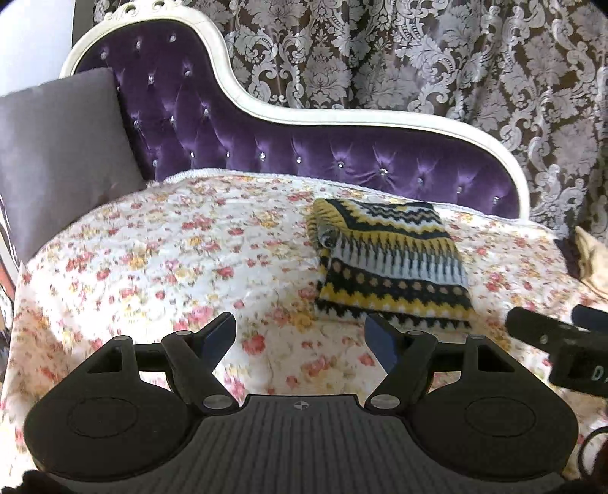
**What's the distance to the floral bedspread located at 182,258 from the camera position? Measure in centimeters. Roughly is fine. Reply in plain English.**
Roughly 37 centimetres from the viewpoint.

**Which has the larger distance to the camera, the knitted garment located at 388,262 or the spot at 238,368? Reply in plain English.**
It would be the knitted garment located at 388,262.

**For the spot at 300,163 and the spot at 97,292, which is farther from the camera? Reply in plain English.**
I think the spot at 300,163.

**From where this photo was taken, how far away is the spot at 271,346? Measure in centimeters. Roughly is fine. Reply in plain English.**
It's about 27 centimetres away.

**Out of the spot at 196,228 and the spot at 135,263, which is closer in? Reply in plain English.**
The spot at 135,263.

**How far apart are the knitted garment located at 388,262 and the floral bedspread located at 182,258 in real space, point to point? Measure in centimeters. Roughly is fine. Reply in plain English.**
Around 27 centimetres.

**What depth does the camera see the spot at 528,147 at? Measure in centimeters. Roughly is fine. Reply in plain English.**
About 49 centimetres.

